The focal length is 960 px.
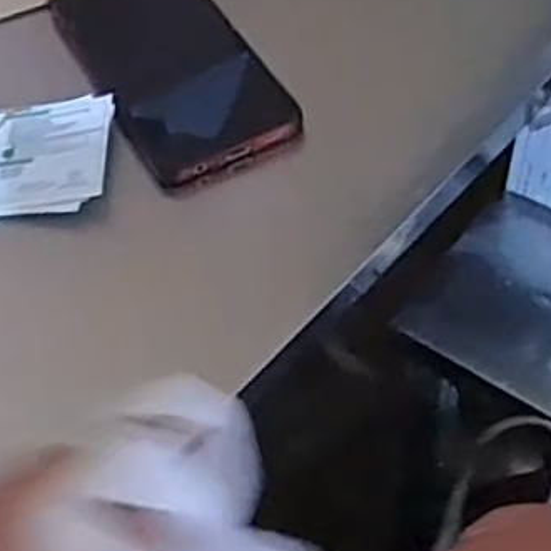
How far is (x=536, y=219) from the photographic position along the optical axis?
0.687 meters

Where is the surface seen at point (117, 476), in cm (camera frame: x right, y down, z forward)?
(-3.5, 4.5, 22.0)

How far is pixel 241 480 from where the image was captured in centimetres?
24.7

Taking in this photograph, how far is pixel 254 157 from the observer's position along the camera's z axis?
0.465 meters

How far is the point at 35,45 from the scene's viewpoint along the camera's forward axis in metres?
0.548

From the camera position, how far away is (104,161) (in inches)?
17.66

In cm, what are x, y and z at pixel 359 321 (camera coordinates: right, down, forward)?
(5.8, 3.1, 65.0)

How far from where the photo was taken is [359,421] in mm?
656

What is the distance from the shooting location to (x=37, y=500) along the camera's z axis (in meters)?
0.217

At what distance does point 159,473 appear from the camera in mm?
228

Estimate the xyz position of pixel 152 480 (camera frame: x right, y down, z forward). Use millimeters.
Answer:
(-28, 47, 225)

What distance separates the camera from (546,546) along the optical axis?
24.7 centimetres
